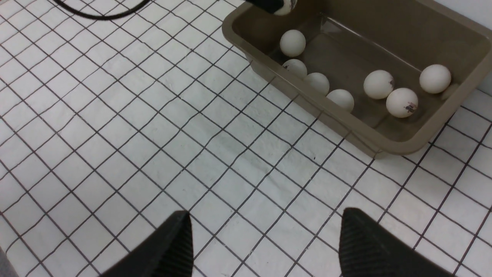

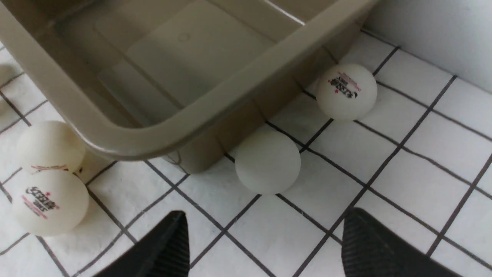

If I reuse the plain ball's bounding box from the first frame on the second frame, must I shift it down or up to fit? down
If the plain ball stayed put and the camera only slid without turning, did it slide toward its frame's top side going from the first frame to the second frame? yes
